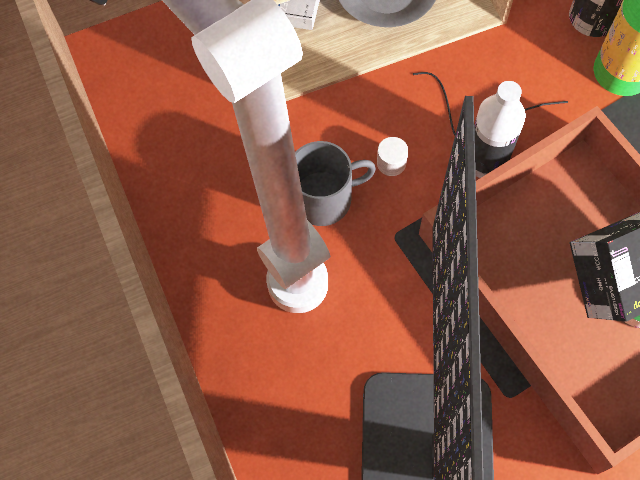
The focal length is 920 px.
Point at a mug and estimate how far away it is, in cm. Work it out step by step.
Pixel: (327, 179)
Endpoints: (331, 143), (344, 215)
Size in pixels = sqrt((344 - 331)^2 + (215 - 143)^2) = 73 px
Real size: about 10.7 cm
Depth = focal length * real size / size in pixels = 920 * 10.7 / 73 = 134.8 cm
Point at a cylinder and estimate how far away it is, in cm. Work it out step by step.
Pixel: (392, 156)
Endpoints: (392, 137), (392, 175)
Size in pixels = 175 - 137 = 38 px
Real size: about 5.5 cm
Depth = focal length * real size / size in pixels = 920 * 5.5 / 38 = 133.2 cm
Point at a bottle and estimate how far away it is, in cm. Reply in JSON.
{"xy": [498, 128], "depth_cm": 120.6}
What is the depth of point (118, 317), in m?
2.260
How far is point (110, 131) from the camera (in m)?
1.385
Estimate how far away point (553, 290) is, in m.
1.274
